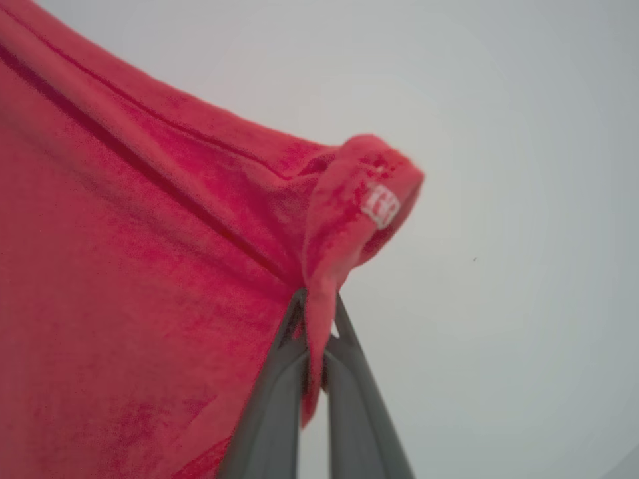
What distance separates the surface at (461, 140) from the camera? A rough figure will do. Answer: approximately 33 centimeters
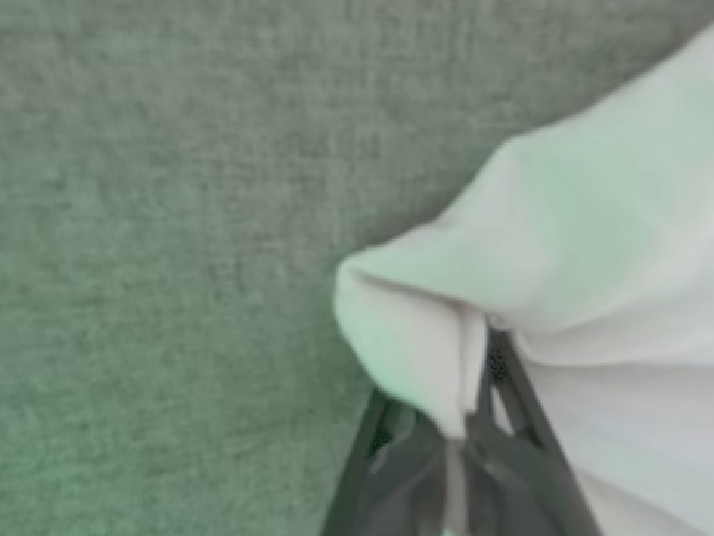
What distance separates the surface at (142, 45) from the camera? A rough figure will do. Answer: approximately 8 centimeters
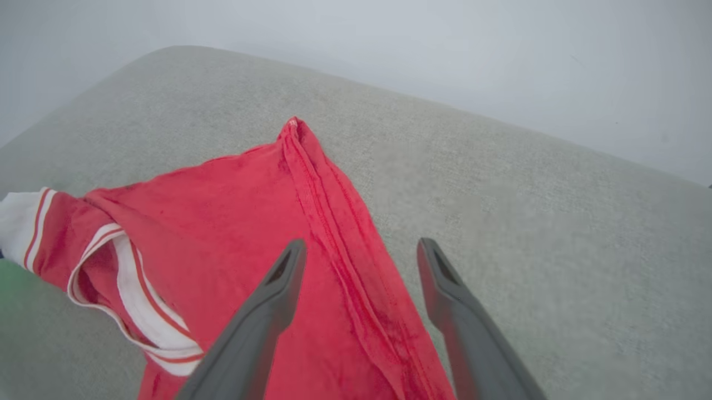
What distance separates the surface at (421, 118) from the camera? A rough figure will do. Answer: approximately 34 centimeters
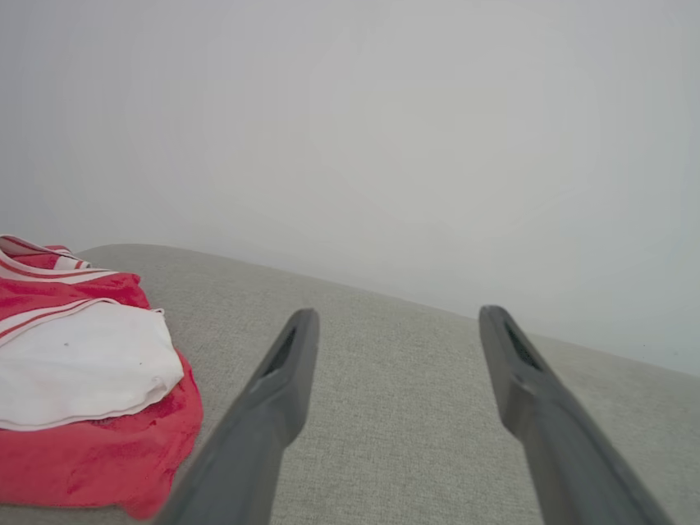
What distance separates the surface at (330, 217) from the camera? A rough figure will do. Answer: approximately 61 centimeters
